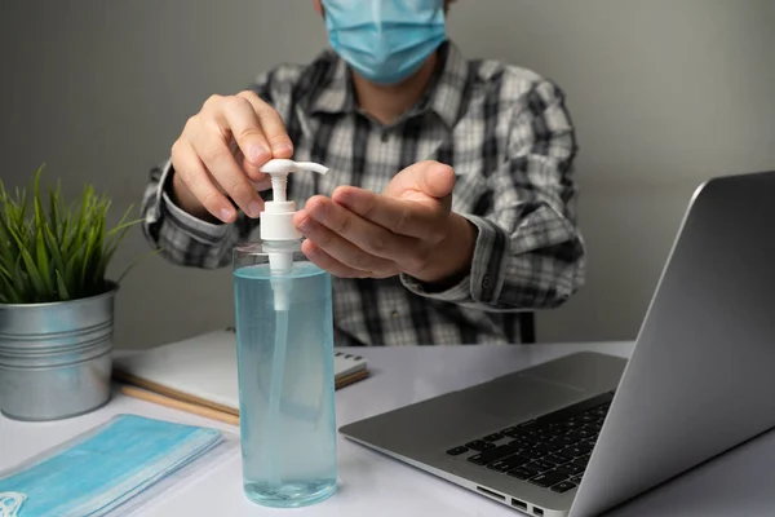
End to end, the hand sanitizer bottle near (286, 358) spans about 209 mm.
At full length, the notebook near (207, 371) measures close to 202 mm.
Of the laptop keyboard and the notebook near (207, 371), the more remote from the camera is the notebook.
In the real scene, the hand sanitizer bottle near (286, 358) and the notebook near (207, 371) are separated by 231 mm, point to point.
For the hand sanitizer bottle near (286, 358), the width is 56 mm.
